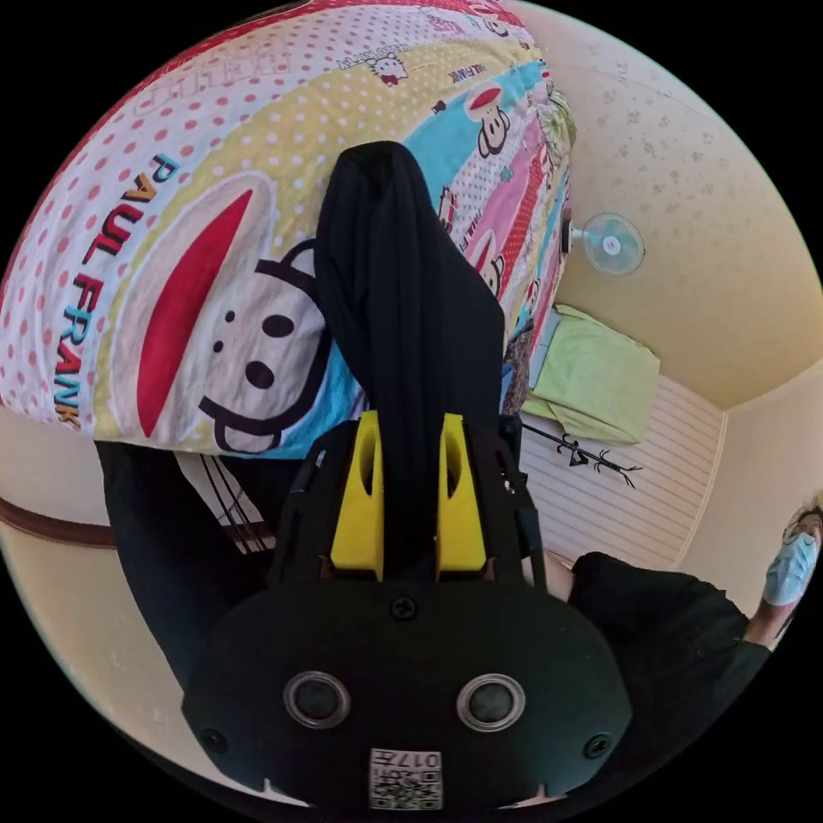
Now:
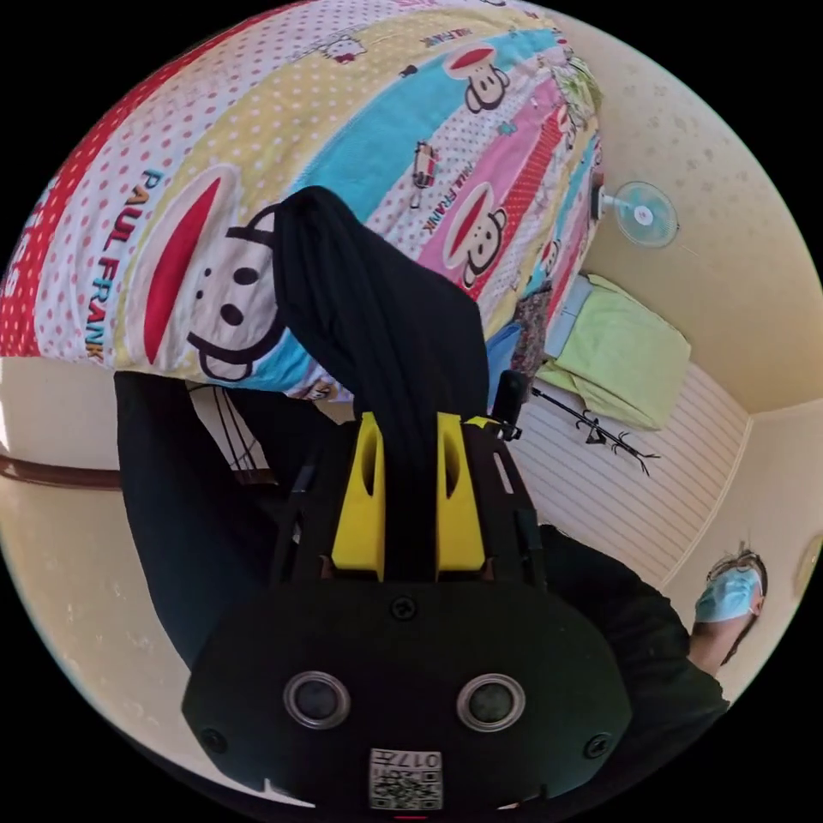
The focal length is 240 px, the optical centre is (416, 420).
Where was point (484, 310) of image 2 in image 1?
hidden
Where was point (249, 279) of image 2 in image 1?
[283, 331]
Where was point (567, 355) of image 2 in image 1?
[542, 384]
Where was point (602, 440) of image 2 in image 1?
[584, 461]
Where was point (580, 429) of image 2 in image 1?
[562, 453]
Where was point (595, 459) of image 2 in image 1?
[579, 479]
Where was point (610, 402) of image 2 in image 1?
[588, 424]
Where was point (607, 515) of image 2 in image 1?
[598, 531]
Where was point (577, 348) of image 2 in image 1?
[551, 377]
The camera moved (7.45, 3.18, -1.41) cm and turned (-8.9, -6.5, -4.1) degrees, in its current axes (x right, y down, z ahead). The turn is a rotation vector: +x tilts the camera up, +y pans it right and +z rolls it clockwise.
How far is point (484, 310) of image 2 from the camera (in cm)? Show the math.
Same point in image 1: hidden, so can't triangulate
Depth by eye ≈ 48.1 cm
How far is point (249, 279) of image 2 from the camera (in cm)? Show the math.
Same point in image 1: (283, 331)
Lens distortion: too large to triangulate
Depth by eye ≈ 15.9 cm
